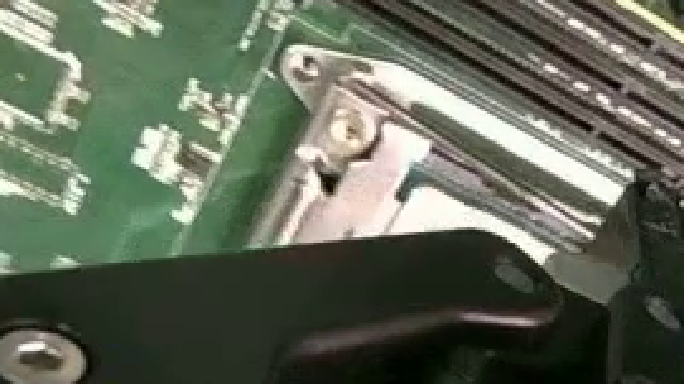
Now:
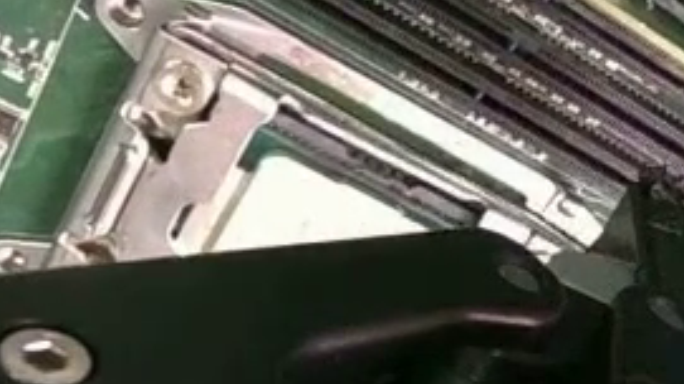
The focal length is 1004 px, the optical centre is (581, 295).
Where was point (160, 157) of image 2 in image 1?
[328, 191]
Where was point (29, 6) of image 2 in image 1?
[227, 68]
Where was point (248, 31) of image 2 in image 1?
[404, 83]
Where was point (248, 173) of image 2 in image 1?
[401, 202]
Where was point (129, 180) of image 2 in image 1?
[302, 210]
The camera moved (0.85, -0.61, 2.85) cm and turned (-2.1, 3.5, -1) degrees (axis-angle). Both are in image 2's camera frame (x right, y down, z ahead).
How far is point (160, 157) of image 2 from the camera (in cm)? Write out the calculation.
Same point in image 1: (328, 191)
Lens distortion: small
Corrected for the turn = (328, 191) rotated by (2.1, -3.5, 1) degrees = (263, 146)
Parallax in x = 263 - 160 = 103 px
Pixels from centre = 263 - 581 = -318 px
Depth = (focal length × move right - pixels from centre × move ahead) / parallax = (1004 × 0.85 - (-318) × 2.85) / 103 = (853.4 - (-906.3)) / 103 = 1759.7 / 103 = 17.1 cm
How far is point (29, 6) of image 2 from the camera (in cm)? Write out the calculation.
Same point in image 1: (227, 68)
Lens distortion: too large to triangulate
Estimated depth ≈ 15.6 cm
